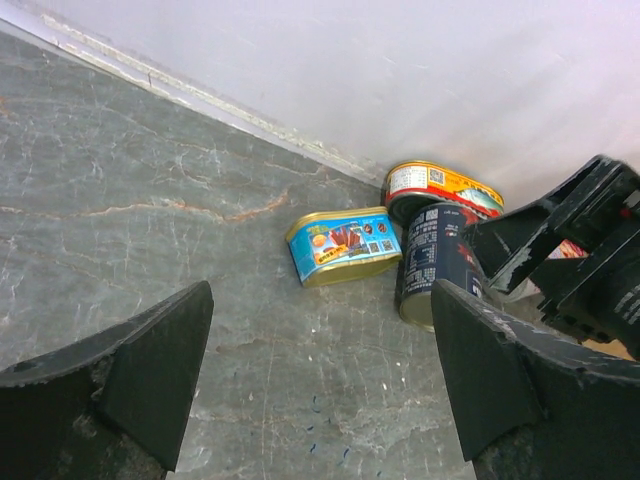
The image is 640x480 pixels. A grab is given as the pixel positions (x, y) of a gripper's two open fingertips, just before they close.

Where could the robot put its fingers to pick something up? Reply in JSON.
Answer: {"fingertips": [[287, 220], [334, 291]]}

